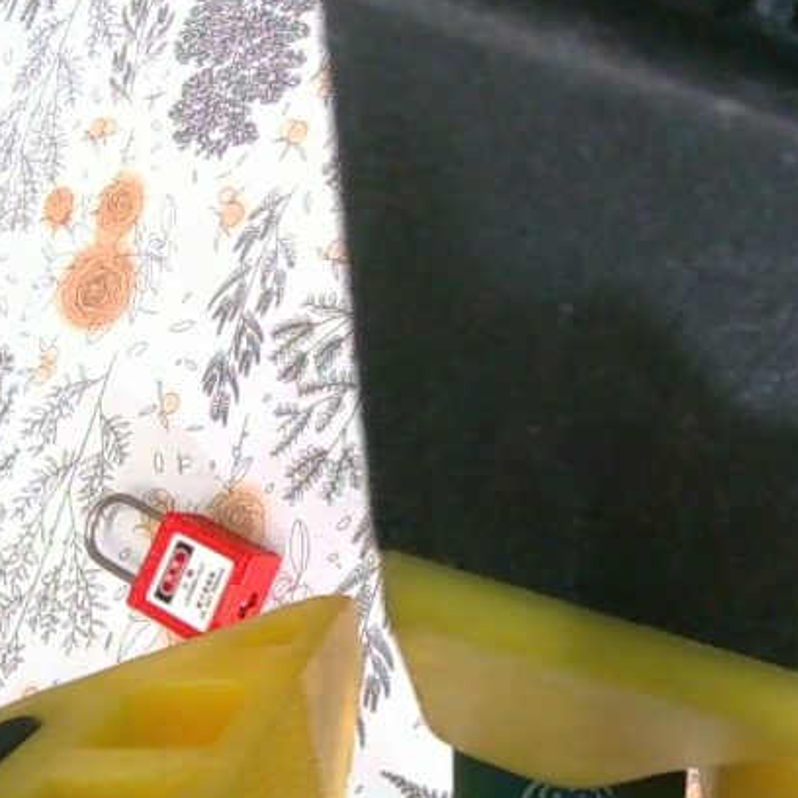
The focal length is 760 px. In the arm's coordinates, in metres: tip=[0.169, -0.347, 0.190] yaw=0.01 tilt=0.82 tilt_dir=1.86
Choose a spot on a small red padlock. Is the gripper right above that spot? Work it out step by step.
Small red padlock: pixel (206, 579)
Where the gripper would land: (663, 613)
Error right in the picture ≈ -0.164 m
Error up in the picture ≈ 0.013 m
Picture right, in the arm's axes = (cos(yaw), sin(yaw)) = (cos(0.01), sin(0.01)) = (1.000, 0.010)
Picture up, in the arm's axes = (-sin(yaw), cos(yaw)) = (-0.010, 1.000)
Move = error right × picture right + error up × picture up = -0.164 × (1.000, 0.010) + 0.013 × (-0.010, 1.000) = (-0.164, 0.011) m
Goal = tip + move = (0.169, -0.347) + (-0.164, 0.011) = (0.005, -0.336) m
Length of the move = √((-0.164)² + 0.011²) = 0.164 m
Lined up (within 0.02 m)? 0.164 ≥ 0.02, so no
